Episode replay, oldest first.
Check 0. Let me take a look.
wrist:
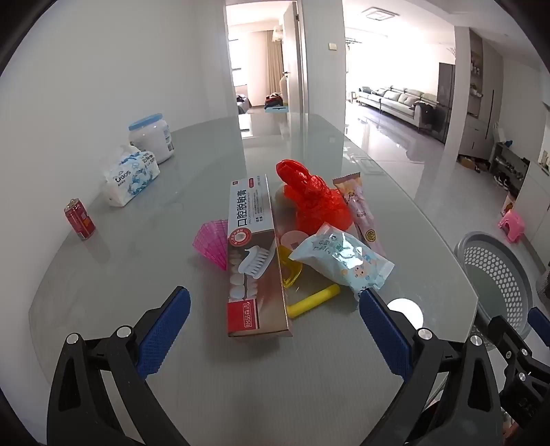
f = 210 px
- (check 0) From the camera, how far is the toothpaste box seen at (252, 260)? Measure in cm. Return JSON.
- {"result_cm": 20.2}
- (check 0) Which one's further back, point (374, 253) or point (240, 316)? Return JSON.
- {"result": "point (374, 253)"}
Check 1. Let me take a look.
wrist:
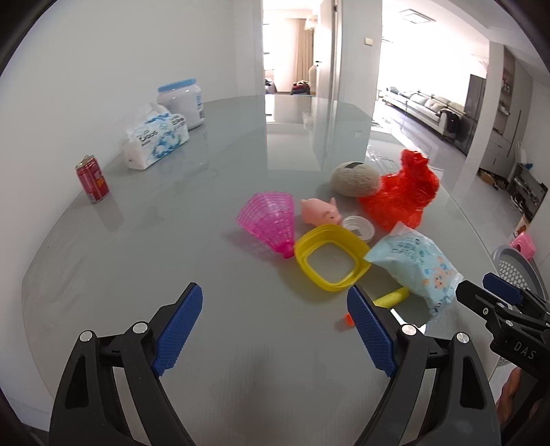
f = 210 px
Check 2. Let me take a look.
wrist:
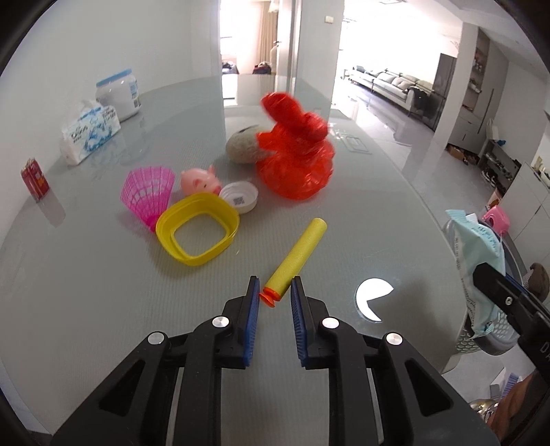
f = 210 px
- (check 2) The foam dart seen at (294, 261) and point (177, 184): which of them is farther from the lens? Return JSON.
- {"result": "point (177, 184)"}
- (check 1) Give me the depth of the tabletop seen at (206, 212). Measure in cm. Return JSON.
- {"result_cm": 27.8}
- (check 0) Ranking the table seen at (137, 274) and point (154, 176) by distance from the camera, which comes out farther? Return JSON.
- {"result": "point (154, 176)"}
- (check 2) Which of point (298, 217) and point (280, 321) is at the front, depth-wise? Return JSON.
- {"result": "point (280, 321)"}
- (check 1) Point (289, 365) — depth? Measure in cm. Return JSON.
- {"result_cm": 14.5}
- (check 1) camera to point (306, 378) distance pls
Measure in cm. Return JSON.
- {"result_cm": 13.6}
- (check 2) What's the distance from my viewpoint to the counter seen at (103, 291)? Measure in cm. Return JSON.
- {"result_cm": 14.5}
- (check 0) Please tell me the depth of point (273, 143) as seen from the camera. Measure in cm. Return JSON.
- {"result_cm": 61.5}
